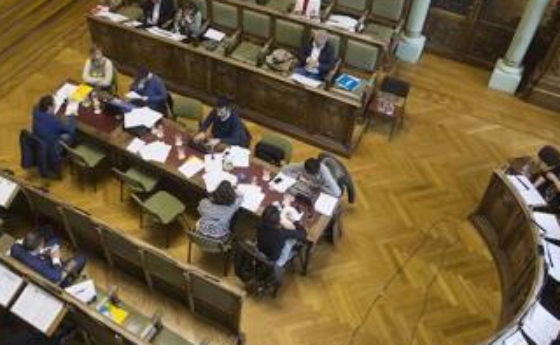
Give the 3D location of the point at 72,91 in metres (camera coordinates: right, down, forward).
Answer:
(-2.64, -1.02, 6.86)

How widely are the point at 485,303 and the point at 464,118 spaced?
9.71 feet

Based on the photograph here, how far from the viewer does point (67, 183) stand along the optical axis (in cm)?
683

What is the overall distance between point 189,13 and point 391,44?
2.97 meters

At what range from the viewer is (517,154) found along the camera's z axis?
303 inches

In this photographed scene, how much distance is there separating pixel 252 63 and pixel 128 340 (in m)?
4.26

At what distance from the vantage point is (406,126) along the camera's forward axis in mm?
7941

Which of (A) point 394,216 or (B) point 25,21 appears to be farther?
(B) point 25,21

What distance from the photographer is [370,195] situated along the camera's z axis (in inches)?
277

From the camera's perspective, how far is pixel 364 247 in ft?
21.3

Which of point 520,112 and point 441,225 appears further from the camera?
point 520,112

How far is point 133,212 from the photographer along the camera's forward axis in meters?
6.60

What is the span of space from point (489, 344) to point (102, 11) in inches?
263

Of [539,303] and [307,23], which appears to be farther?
[307,23]

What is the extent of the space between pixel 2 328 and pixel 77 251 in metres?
1.24

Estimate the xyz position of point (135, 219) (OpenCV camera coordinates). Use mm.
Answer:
(-1717, 554, 6534)

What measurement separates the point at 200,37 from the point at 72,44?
245 centimetres

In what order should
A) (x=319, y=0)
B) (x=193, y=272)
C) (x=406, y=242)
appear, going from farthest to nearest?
(x=319, y=0)
(x=406, y=242)
(x=193, y=272)

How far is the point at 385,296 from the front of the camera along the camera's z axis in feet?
19.9

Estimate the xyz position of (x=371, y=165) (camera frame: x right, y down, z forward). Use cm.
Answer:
(115, -10, 739)

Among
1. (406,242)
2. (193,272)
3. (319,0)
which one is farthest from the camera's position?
(319,0)

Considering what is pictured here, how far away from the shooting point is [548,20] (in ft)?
26.7

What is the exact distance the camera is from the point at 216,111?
255 inches
